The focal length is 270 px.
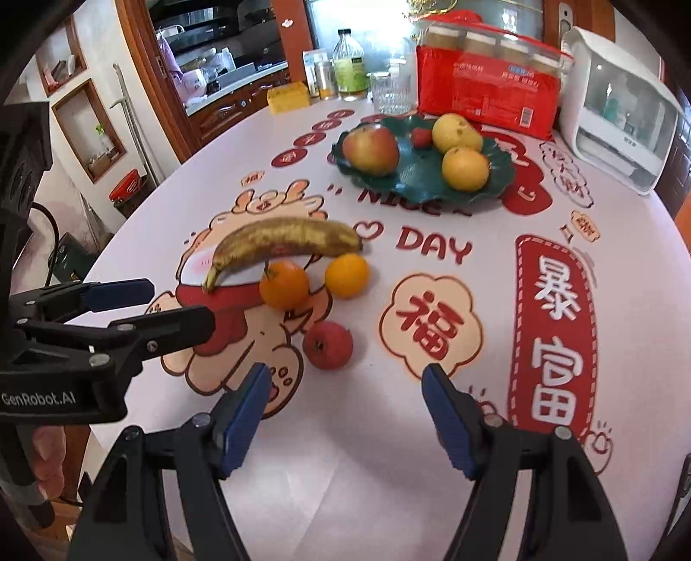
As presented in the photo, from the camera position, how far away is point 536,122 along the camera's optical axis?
0.325 meters

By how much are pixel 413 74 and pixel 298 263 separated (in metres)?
0.467

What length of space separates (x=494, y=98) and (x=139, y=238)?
26.34 inches

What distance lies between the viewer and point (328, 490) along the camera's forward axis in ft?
0.454

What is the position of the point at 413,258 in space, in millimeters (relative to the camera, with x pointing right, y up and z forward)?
(60, 34, 227)

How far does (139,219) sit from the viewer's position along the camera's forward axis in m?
0.364

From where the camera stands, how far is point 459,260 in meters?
0.220

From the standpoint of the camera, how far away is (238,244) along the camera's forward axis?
22.6 centimetres

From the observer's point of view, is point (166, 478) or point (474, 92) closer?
point (166, 478)

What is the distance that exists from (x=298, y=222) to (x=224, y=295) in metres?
0.098

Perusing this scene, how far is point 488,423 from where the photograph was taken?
0.228 feet

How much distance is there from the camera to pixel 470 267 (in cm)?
21.5

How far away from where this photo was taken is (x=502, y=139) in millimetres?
349

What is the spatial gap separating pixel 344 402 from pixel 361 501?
7.1 centimetres

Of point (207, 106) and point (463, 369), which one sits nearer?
point (463, 369)

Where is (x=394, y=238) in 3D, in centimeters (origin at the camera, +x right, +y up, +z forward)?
(4.6, 5.5, 24.2)
